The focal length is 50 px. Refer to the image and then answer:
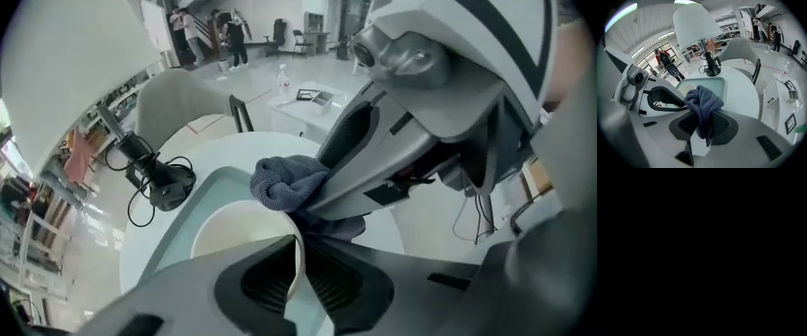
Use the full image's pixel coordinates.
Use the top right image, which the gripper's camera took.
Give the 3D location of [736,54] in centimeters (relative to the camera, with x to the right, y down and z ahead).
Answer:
(42.7, -37.7, 52.1)

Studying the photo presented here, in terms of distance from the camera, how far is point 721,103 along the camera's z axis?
103mm

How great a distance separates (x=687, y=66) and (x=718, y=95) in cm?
335.8

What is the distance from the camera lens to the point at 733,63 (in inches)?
55.87

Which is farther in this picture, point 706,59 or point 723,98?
point 706,59

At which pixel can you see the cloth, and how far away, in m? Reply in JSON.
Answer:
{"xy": [702, 101], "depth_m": 0.097}

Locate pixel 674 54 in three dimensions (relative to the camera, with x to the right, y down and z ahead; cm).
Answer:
(-268.4, -269.8, 391.0)

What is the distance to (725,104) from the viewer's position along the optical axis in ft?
0.52

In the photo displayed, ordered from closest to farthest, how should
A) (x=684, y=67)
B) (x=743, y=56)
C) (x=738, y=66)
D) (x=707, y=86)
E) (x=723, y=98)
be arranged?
(x=723, y=98)
(x=707, y=86)
(x=743, y=56)
(x=738, y=66)
(x=684, y=67)

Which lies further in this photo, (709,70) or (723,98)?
(709,70)

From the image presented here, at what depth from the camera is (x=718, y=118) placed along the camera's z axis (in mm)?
69

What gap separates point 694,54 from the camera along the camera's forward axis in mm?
2943

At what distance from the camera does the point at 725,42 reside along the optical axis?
2.50 meters

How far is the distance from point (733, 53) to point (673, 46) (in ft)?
17.64

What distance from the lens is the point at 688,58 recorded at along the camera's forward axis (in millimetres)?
3403

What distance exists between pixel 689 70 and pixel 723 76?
244.5 cm

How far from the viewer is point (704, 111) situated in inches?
3.52

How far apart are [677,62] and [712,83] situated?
14.842 ft
